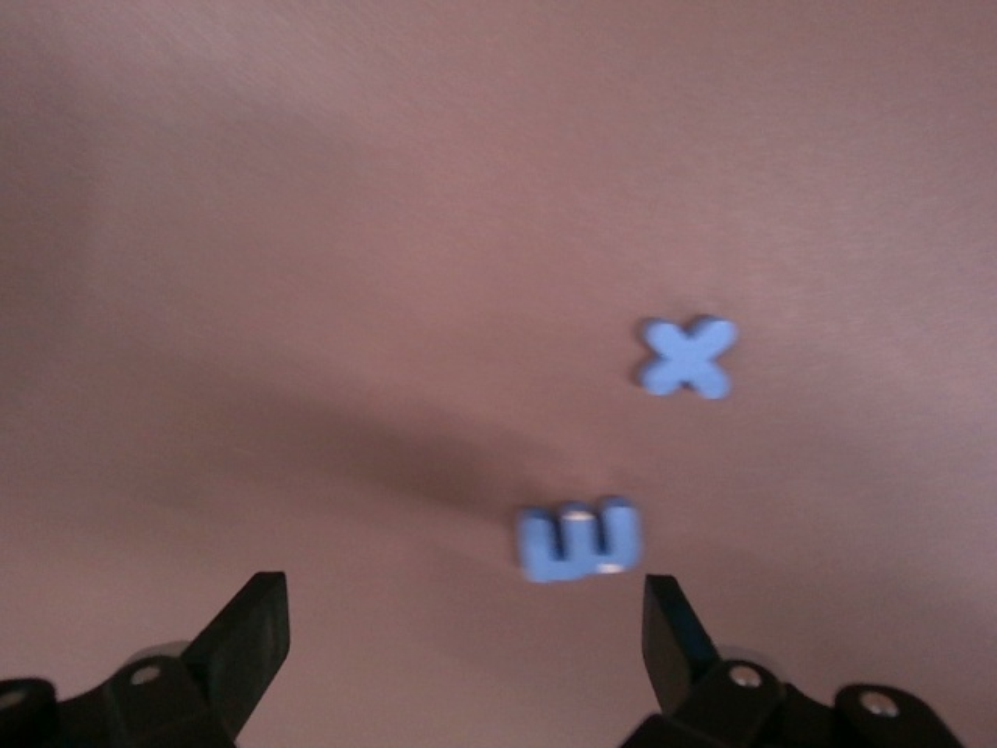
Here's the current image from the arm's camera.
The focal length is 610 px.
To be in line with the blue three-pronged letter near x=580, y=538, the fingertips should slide 3.5cm to the right.
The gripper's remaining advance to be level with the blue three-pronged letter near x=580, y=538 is 2.9cm.
